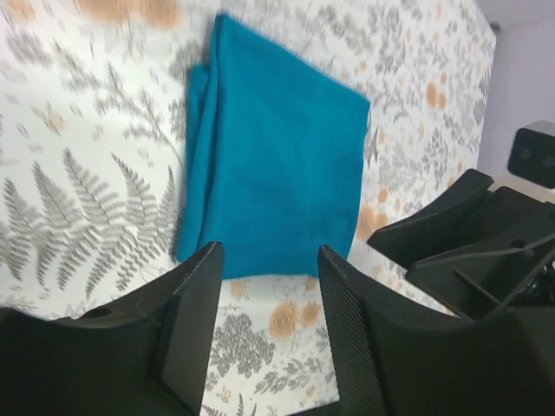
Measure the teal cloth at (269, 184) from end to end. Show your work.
Actual size ≈ 20.7 cm
Endpoints: (260, 274), (284, 49)
Apparent size = √((284 - 260)² + (274 - 49)²) = 226 px
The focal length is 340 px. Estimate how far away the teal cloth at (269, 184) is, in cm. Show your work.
Distance = focal length · actual size / apparent size = 340 · 20.7 / 226 = 31.1 cm
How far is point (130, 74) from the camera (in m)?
0.242
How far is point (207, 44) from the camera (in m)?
0.280
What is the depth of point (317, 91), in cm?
34.2
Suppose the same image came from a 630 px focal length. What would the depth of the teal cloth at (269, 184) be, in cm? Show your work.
Distance = focal length · actual size / apparent size = 630 · 20.7 / 226 = 57.7 cm
